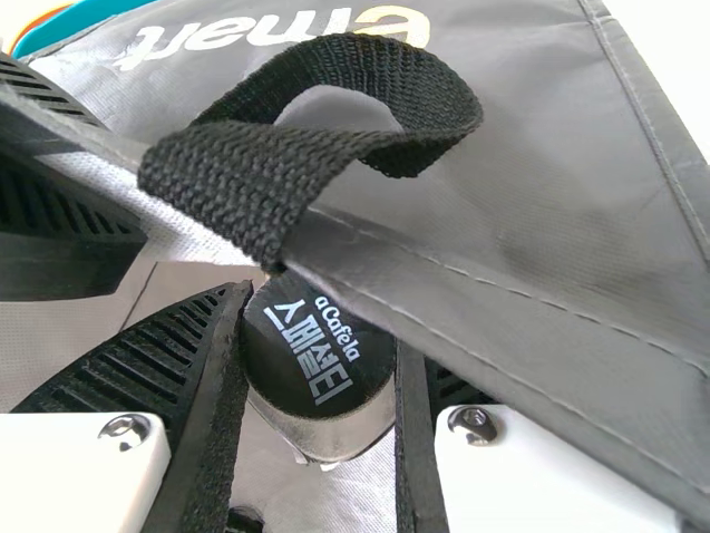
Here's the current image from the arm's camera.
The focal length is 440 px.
Looking at this photo, what's the depth of the surface at <358, 404>? Measure in centimeters. Digits only.
10
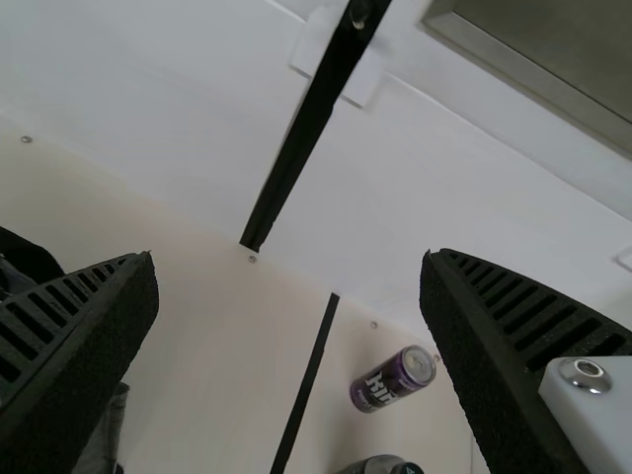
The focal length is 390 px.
Looking at this photo, what's the depth of the surface at <458, 411>? Measure in centimeters. Digits only.
69
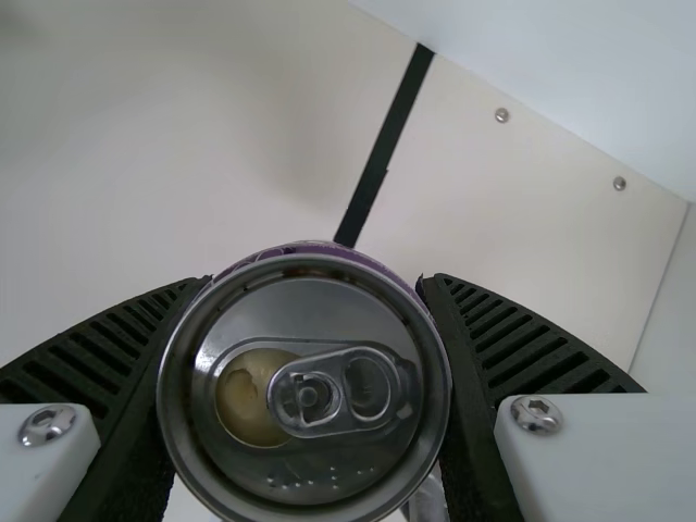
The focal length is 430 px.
Looking at this photo, what's the depth of the surface at <658, 81>? Measure in centimeters. Digits only.
31
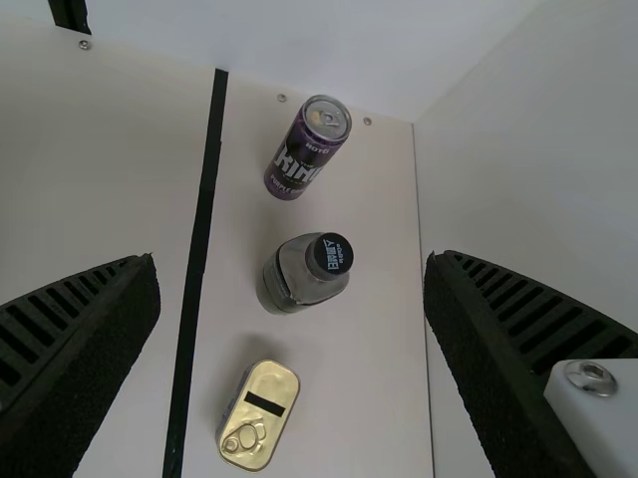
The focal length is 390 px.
Looking at this photo, what's the depth of the surface at <423, 146>? Measure in centimeters. Digits only.
62
